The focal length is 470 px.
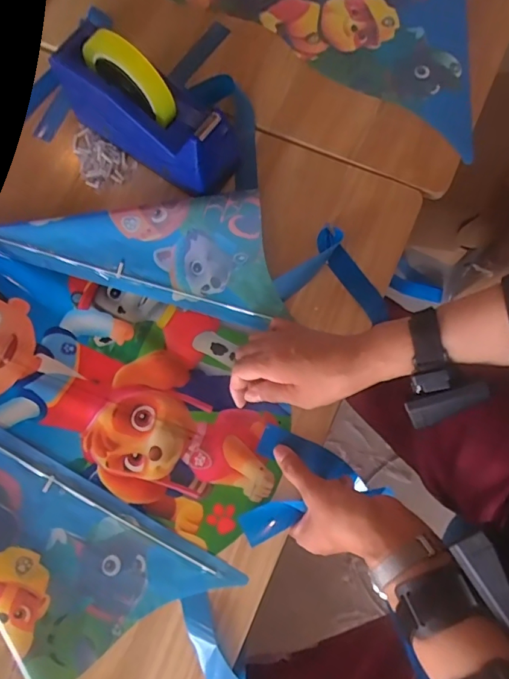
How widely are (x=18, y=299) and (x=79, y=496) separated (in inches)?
9.05

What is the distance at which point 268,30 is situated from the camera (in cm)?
62.2

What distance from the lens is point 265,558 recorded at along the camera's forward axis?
46.7cm

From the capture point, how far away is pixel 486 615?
1.085 feet

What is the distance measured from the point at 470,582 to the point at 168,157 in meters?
0.483

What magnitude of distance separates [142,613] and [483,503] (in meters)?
0.357

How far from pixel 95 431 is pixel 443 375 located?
1.147 ft

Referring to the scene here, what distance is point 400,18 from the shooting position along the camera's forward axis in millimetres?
629

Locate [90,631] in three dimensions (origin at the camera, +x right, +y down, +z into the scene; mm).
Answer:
(-157, 278, 452)

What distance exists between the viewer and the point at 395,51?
0.609 meters

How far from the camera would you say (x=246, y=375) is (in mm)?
463

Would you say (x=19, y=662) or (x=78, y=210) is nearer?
(x=19, y=662)

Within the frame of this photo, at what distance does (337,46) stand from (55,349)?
0.521 meters

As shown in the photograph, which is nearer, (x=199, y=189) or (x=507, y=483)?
(x=507, y=483)

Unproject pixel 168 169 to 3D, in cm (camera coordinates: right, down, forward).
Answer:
(-9.9, -19.7, 54.8)

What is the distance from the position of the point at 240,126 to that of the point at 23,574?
0.562 m

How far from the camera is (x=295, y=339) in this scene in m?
0.459

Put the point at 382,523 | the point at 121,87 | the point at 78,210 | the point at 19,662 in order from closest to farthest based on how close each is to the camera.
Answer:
1. the point at 382,523
2. the point at 19,662
3. the point at 121,87
4. the point at 78,210

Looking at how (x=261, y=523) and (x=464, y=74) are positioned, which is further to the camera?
(x=464, y=74)

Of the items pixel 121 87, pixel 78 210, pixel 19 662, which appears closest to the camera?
pixel 19 662

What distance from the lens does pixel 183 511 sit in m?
0.479

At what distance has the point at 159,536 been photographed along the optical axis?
0.474 meters

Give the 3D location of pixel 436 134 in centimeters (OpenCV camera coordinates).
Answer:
(22.3, -25.0, 58.0)
